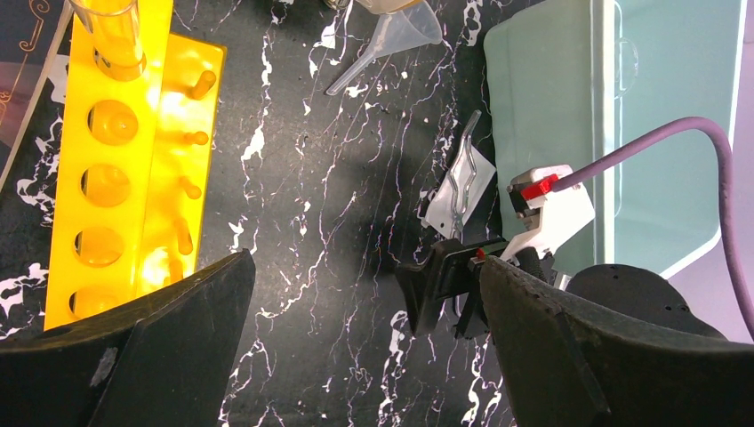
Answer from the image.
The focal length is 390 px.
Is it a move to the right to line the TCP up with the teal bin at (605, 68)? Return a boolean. True
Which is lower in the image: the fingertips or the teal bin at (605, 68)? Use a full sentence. In the image, the fingertips appear lower than the teal bin at (605, 68).
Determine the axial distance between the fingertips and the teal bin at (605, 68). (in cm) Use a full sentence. Looking down the gripper's axis, the fingertips are behind the teal bin at (605, 68) by 17.5 centimeters.
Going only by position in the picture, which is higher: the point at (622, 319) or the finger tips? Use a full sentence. The finger tips are higher in the picture.
